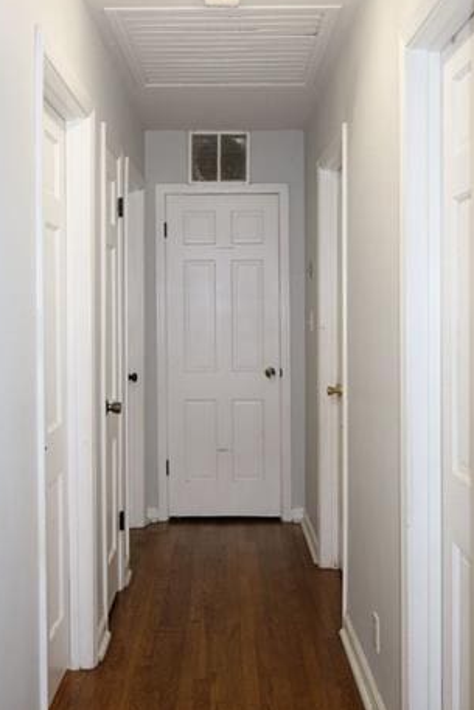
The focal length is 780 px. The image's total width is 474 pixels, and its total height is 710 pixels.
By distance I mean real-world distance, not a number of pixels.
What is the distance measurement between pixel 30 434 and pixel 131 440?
269 centimetres

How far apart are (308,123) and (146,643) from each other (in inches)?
115

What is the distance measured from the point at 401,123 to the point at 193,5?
104 cm

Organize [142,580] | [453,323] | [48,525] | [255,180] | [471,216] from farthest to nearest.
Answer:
1. [255,180]
2. [142,580]
3. [48,525]
4. [453,323]
5. [471,216]

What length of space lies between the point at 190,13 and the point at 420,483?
1841 millimetres

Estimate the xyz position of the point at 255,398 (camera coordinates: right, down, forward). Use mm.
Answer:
(113, 266, 4919)

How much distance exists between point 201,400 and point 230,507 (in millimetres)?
694

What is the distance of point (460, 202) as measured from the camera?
193 cm

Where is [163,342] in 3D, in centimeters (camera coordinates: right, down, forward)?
(-46, -8, 486)

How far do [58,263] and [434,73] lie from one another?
138cm

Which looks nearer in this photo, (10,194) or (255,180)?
(10,194)

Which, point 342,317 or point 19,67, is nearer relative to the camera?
point 19,67

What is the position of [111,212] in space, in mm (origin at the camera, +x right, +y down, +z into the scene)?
(-553, -629, 3388)

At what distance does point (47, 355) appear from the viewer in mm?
2541

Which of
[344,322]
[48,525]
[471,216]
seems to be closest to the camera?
[471,216]

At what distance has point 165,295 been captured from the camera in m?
4.86

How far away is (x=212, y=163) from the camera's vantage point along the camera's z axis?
4799 millimetres

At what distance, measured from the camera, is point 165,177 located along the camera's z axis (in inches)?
188

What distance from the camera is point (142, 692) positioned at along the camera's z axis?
2.82m

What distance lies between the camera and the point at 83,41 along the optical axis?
264cm

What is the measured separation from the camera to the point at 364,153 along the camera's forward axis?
108 inches

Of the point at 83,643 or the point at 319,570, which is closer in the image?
the point at 83,643

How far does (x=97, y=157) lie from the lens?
2917mm
